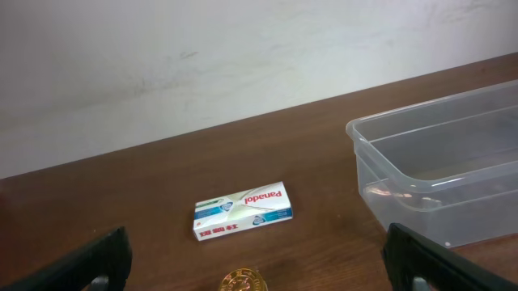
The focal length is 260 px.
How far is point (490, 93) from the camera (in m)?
0.308
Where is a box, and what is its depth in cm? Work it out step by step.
Location: (252, 208)
Endpoints: (193, 223), (288, 199)
Span in the image = √((288 − 193)² + (223 − 199)²) = 98 px
True span ≈ 12.2 cm
Distance from the camera = focal length × true span / span in the image = 260 × 12.2 / 98 = 32.4 cm
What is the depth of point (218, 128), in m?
0.626
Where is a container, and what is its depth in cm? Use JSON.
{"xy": [435, 146], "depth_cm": 33.1}
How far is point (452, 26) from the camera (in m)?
0.604
